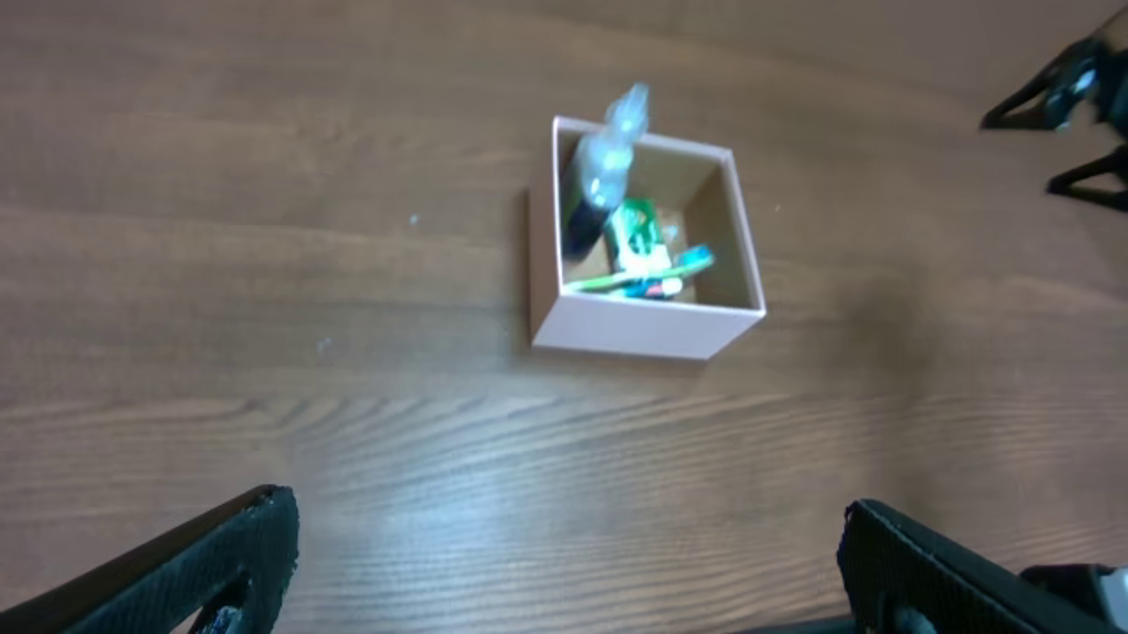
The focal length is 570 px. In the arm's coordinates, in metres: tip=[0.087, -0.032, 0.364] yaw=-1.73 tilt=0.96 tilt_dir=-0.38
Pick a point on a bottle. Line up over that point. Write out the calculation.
Bottle: pixel (593, 194)
Going straight down, the gripper lands at: (406, 586)
Offset right in the picture ≈ 0.112 m
Offset up in the picture ≈ 0.314 m
Picture right, in the arm's axes = (cos(yaw), sin(yaw)) = (cos(-1.73), sin(-1.73)) = (-0.159, -0.987)
Picture up, in the arm's axes = (-sin(yaw), cos(yaw)) = (0.987, -0.159)
Move = offset right * picture right + offset up * picture up = 0.112 * (-0.159, -0.987) + 0.314 * (0.987, -0.159) = (0.292, -0.160) m
Target = tip + move = (0.087, -0.032) + (0.292, -0.160) = (0.379, -0.192) m
Length of the move = sqrt(0.292^2 + (-0.160)^2) = 0.333 m
Lined up before moving (within 0.02 m)? 0.333 >= 0.02, so no
